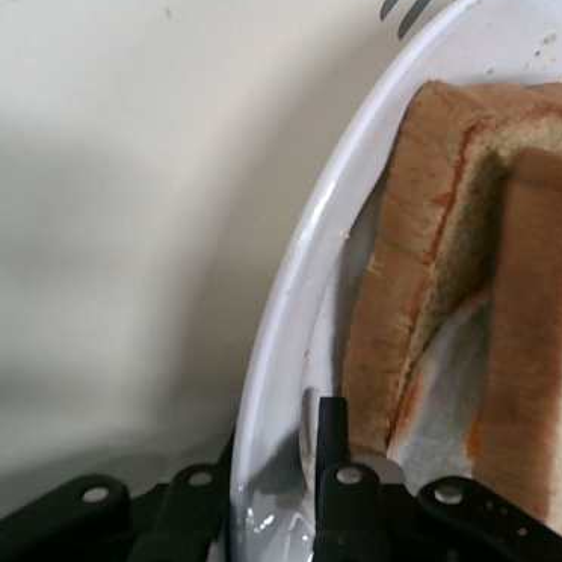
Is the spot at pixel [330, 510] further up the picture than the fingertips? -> No
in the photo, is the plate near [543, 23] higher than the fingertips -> Yes
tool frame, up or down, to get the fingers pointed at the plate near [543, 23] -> Up
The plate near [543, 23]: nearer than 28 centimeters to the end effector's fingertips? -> Yes
